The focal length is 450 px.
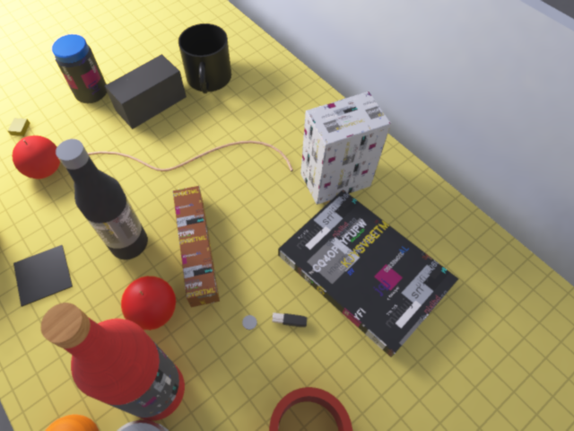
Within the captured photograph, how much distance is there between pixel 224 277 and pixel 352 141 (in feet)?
0.876

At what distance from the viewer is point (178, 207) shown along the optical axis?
0.681m

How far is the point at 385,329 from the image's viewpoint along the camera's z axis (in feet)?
2.004

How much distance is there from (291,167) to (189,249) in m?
0.229

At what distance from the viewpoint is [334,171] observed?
2.191 feet

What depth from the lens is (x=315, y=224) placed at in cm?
68.8

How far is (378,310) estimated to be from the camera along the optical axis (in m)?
0.624

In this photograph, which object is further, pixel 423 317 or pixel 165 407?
pixel 423 317

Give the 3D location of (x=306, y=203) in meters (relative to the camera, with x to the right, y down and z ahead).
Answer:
(0.031, -0.020, 0.734)

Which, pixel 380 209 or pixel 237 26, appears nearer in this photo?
pixel 380 209

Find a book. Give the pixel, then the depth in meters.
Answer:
(367, 270), 0.652 meters

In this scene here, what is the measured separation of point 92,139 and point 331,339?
53.4 centimetres

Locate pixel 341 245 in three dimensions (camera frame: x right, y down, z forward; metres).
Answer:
(0.080, 0.044, 0.671)

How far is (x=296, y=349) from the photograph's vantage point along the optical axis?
0.618 metres

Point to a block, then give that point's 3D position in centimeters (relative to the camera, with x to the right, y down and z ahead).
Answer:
(19, 127), at (-47.7, -15.8, 78.6)

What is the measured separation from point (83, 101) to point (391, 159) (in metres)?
0.565

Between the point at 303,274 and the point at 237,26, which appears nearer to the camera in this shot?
the point at 303,274

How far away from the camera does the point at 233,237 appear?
700mm

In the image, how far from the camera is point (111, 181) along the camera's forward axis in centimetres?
56.0
